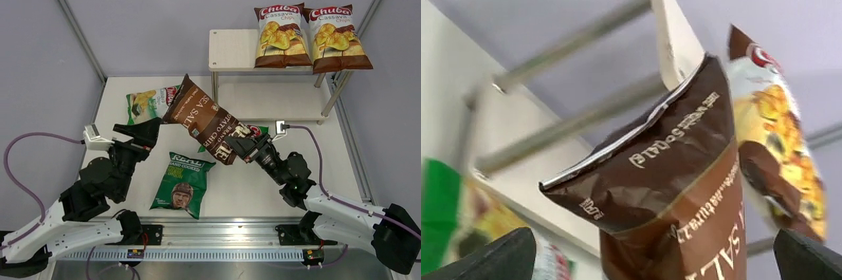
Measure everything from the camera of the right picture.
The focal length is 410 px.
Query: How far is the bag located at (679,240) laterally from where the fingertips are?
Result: right: 1.0 cm
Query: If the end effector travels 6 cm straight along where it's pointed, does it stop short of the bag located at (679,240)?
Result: no
